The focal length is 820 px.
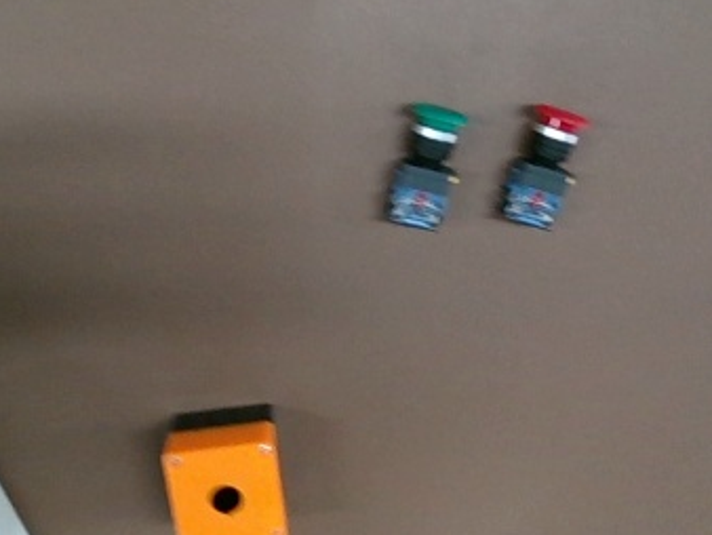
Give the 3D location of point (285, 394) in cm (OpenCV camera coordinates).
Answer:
(-5.1, 9.4, 59.5)

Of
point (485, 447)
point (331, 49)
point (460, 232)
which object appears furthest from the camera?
point (485, 447)

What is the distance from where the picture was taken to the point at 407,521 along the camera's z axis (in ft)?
2.075

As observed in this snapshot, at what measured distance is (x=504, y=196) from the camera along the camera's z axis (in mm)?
569

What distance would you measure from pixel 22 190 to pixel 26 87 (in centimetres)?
6.6

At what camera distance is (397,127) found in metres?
0.550

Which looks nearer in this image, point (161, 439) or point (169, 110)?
point (169, 110)

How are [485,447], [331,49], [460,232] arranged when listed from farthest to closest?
1. [485,447]
2. [460,232]
3. [331,49]

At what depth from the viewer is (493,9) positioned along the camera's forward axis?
21.10 inches

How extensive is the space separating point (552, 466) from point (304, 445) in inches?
7.74

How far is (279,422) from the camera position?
0.600m

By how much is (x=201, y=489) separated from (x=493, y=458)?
22.7cm

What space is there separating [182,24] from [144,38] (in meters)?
0.026

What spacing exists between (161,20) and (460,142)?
209 millimetres

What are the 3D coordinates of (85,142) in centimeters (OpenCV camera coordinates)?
(-17.5, -8.1, 53.6)

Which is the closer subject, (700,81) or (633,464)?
(700,81)

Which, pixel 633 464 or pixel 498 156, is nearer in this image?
pixel 498 156

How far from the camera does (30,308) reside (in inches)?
22.07

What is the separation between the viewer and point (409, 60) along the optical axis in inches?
21.25

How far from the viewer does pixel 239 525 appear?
549mm

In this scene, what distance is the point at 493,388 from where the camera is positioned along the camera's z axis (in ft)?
1.997

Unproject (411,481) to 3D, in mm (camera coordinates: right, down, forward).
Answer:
(43, 166, 624)

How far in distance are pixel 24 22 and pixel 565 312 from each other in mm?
413
